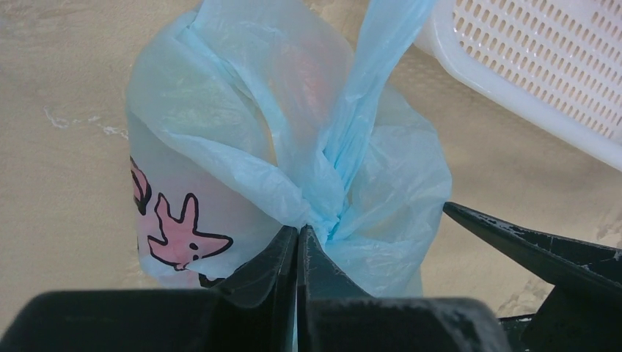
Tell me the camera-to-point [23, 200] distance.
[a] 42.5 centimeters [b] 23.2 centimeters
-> b
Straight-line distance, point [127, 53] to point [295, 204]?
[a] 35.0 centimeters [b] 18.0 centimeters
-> b
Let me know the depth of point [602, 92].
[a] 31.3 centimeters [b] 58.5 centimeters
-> a
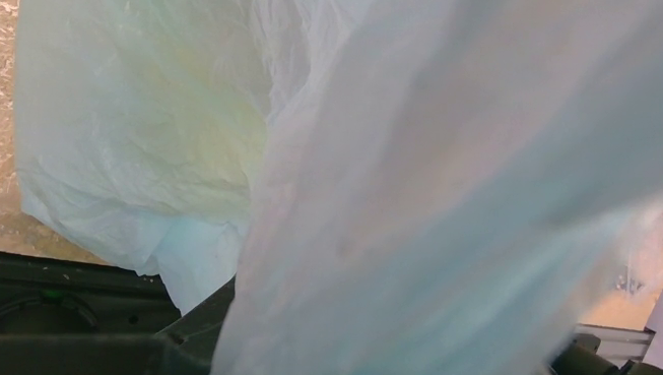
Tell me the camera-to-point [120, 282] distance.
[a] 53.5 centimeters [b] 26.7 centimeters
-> b
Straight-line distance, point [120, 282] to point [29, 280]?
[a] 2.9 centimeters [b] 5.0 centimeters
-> b
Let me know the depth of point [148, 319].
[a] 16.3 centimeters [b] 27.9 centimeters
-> b
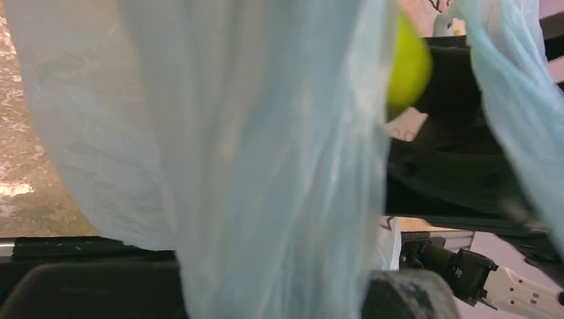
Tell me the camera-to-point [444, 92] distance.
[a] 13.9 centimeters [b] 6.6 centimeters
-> a
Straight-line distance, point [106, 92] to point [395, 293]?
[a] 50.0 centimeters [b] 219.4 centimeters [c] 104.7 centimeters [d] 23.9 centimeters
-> d
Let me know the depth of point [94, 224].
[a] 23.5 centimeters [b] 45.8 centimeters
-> a
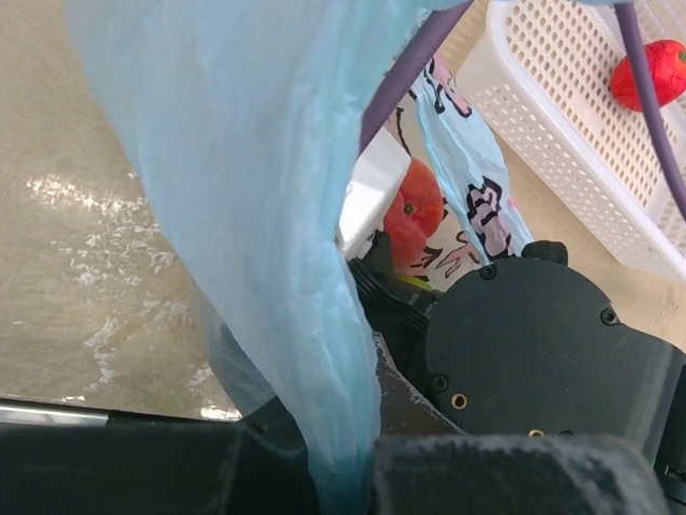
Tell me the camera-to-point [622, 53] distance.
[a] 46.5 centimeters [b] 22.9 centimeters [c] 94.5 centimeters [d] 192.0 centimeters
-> a
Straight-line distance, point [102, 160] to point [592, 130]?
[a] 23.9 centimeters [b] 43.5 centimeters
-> b
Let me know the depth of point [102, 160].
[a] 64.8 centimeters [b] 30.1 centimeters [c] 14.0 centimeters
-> b
